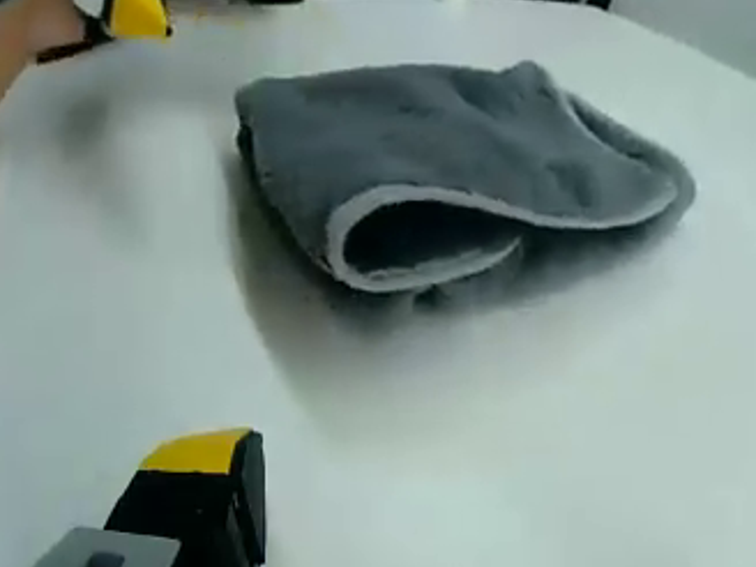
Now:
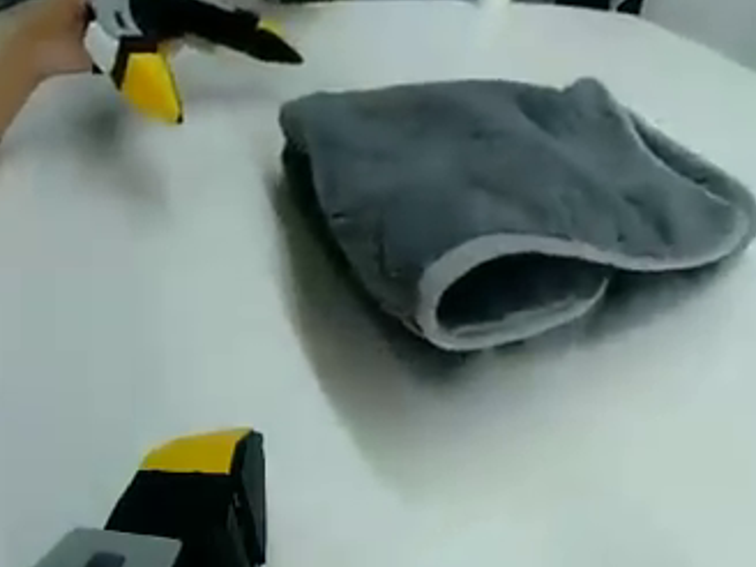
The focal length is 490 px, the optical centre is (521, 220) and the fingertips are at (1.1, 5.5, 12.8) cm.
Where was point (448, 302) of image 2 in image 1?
[354, 252]
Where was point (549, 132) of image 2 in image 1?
[483, 110]
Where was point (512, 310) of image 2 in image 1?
[424, 258]
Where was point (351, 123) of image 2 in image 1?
[295, 103]
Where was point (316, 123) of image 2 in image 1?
[263, 104]
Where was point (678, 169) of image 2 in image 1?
[613, 144]
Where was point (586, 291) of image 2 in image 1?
[499, 245]
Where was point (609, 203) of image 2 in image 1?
[529, 168]
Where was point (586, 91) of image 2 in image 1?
[525, 73]
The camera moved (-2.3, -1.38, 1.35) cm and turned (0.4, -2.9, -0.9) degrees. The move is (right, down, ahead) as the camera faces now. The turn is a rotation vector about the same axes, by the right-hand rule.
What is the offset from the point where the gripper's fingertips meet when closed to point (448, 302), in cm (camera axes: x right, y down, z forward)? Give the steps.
In image 1: (354, 252)
Lens distortion: too large to triangulate
Depth ≈ 14.5 cm
Right of the camera = (x − centre x) × depth ÷ focal length = (448 − 521) × 14.5 ÷ 490 = -2.2 cm
Down from the camera = (y − centre y) × depth ÷ focal length = (302 − 220) × 14.5 ÷ 490 = 2.4 cm
Offset = (right, down, depth) − fingertips = (-2.2, 2.4, 14.5) − (1.1, 5.5, 12.8) = (-3.3, -3.1, 1.7) cm
If I closed now, would that point be between the fingertips? no
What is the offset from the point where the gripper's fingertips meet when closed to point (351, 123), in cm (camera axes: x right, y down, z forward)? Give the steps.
In image 1: (295, 103)
Lens distortion: too large to triangulate
Depth ≈ 21.5 cm
Right of the camera ≈ -7.9 cm
Down from the camera ≈ -4.5 cm
Offset = (right, down, depth) − fingertips = (-7.9, -4.5, 21.5) − (1.1, 5.5, 12.8) = (-9.0, -10.0, 8.7) cm
If I closed now, would that point be between the fingertips? no
